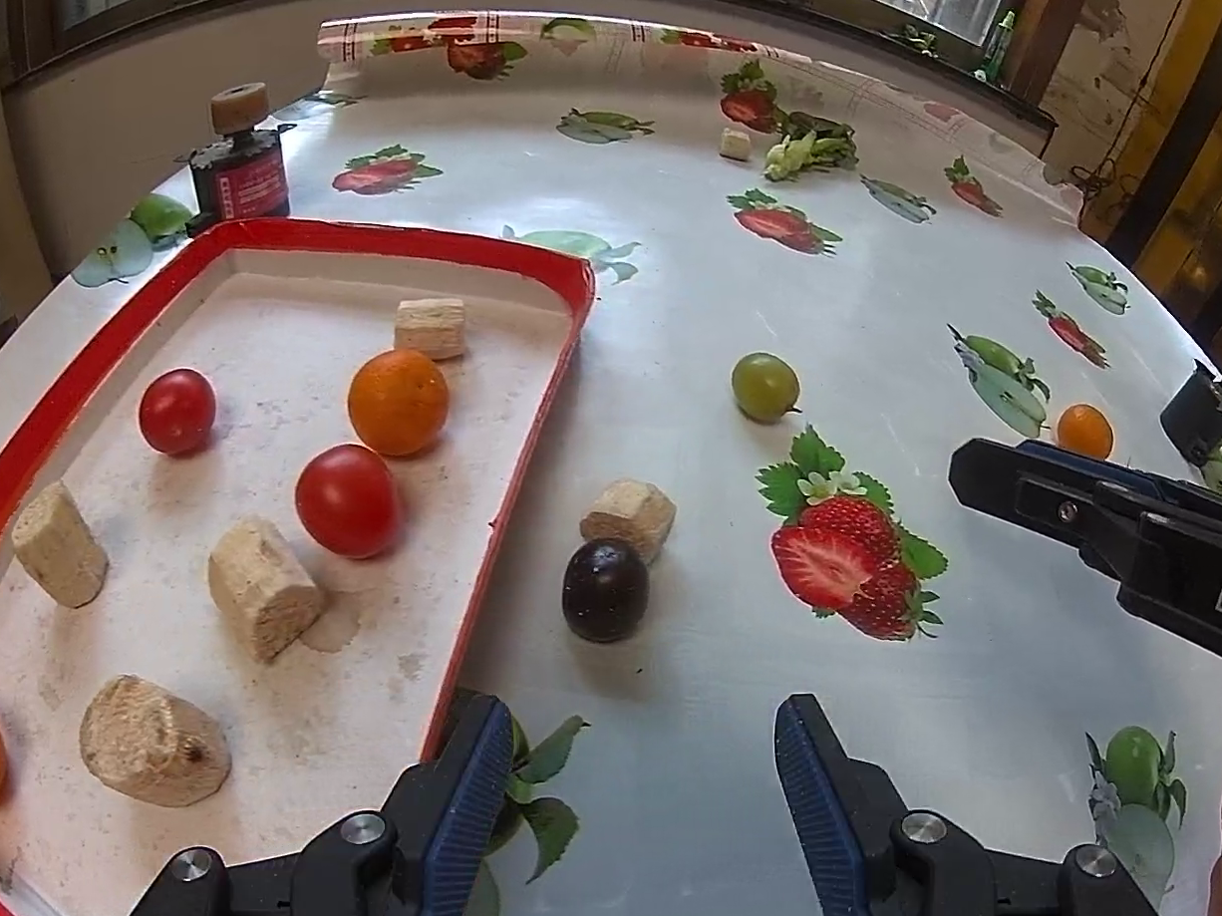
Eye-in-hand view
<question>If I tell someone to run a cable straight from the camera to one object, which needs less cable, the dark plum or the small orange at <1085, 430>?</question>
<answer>The dark plum</answer>
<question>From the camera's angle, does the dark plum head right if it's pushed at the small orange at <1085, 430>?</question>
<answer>Yes</answer>
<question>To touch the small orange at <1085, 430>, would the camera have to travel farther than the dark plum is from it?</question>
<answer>Yes</answer>
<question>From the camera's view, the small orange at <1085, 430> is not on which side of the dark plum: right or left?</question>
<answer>Left</answer>
